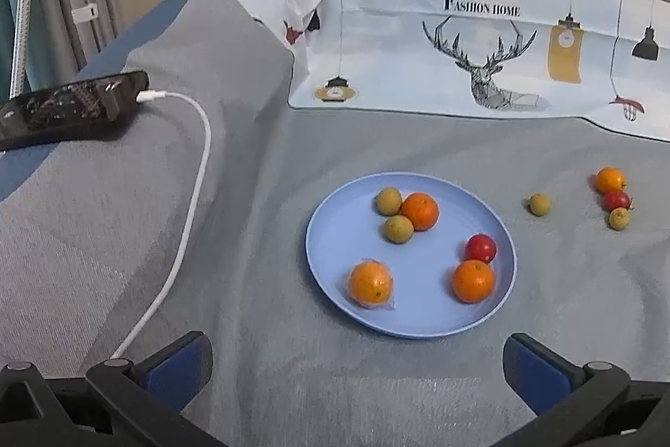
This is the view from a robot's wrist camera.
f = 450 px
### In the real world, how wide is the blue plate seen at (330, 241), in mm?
approximately 199 millimeters

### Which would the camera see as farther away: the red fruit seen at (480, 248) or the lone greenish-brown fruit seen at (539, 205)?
the lone greenish-brown fruit

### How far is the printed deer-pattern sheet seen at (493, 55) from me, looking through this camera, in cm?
approximately 69.4 centimeters

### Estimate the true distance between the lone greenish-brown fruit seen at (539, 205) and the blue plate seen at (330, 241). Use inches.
approximately 9.5 inches

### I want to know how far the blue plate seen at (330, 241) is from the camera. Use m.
approximately 0.427 meters

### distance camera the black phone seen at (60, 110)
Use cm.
approximately 28.2 centimeters

